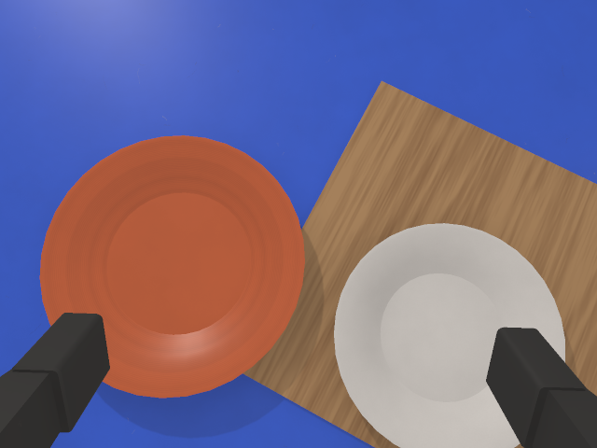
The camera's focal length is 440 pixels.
Judging from the image, how far is the plate at x=176, y=262 from point x=115, y=398?
4.2 in
depth of point x=326, y=91 relative to point x=348, y=417, how much more
2.3 in
The plate at x=176, y=262 — depth?
13.4 in
